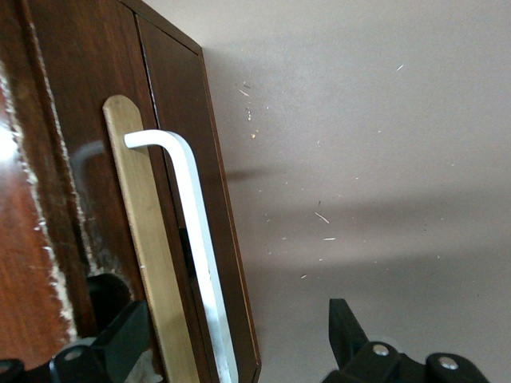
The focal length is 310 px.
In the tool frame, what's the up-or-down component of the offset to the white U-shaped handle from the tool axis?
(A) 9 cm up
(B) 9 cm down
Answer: A
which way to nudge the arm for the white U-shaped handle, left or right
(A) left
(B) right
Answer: A
